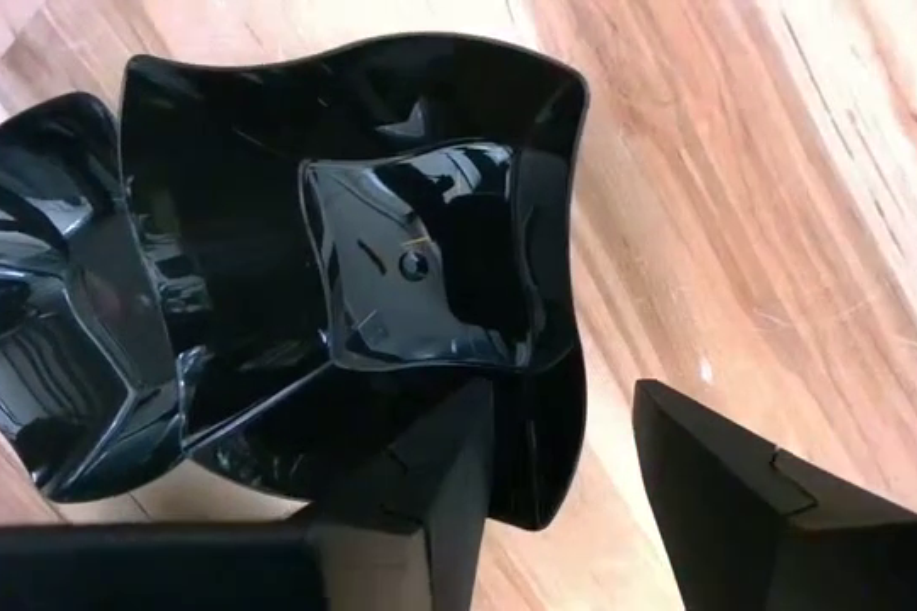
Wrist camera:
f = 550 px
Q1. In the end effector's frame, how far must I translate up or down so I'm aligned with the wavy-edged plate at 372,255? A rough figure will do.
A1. Up by 2 cm

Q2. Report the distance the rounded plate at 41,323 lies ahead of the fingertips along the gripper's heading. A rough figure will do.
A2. 4 cm

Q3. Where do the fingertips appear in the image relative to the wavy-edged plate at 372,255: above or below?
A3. Below

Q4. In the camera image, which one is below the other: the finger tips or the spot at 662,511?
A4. The spot at 662,511

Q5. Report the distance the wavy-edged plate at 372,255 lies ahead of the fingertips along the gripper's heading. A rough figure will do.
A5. 3 cm

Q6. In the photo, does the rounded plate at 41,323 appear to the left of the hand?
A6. Yes

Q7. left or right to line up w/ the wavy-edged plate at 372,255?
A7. Left

